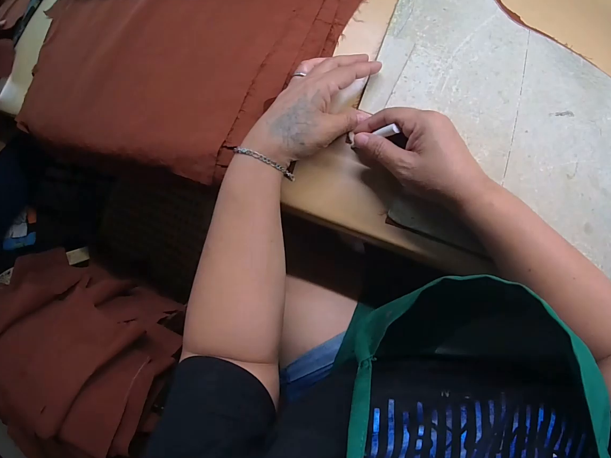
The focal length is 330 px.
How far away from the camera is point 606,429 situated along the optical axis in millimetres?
106

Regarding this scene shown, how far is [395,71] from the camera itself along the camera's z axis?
0.29 m

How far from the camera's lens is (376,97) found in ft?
0.96

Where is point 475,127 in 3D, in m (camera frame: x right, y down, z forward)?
(0.159, -0.101, 0.274)

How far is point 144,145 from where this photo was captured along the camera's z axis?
1.057 ft

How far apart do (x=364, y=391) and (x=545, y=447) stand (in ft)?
0.39

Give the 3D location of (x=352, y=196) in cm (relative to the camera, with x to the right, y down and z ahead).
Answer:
(4.2, -3.0, 29.3)

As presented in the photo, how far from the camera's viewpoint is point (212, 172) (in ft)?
1.02

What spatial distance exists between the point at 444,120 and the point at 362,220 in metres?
0.11

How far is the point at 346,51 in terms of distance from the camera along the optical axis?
0.998ft

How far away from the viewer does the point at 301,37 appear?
0.998 feet

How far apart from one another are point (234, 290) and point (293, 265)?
144.9cm

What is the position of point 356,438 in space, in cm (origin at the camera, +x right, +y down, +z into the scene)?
(2.3, 10.8, 14.3)

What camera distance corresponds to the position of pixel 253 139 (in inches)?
10.09

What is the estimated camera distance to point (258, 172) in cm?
25.2
